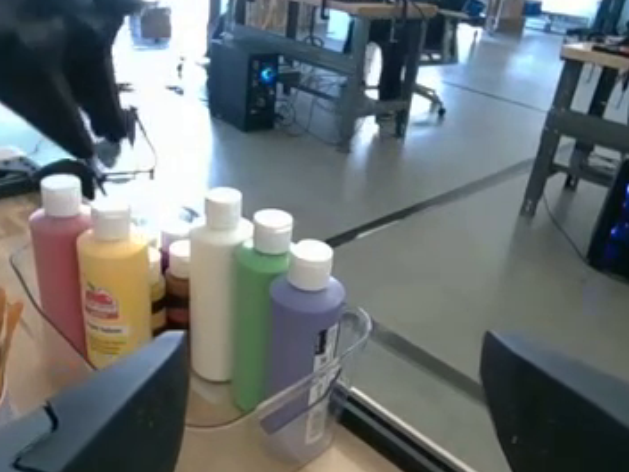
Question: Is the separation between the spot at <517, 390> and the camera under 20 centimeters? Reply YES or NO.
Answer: YES

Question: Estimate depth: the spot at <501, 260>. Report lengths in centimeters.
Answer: 256.7

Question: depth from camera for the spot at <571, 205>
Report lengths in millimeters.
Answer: 3188

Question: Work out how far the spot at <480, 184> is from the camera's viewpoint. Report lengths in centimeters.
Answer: 333.9

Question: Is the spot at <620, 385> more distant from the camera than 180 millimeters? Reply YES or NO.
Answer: NO

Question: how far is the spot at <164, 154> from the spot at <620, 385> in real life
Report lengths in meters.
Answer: 3.270

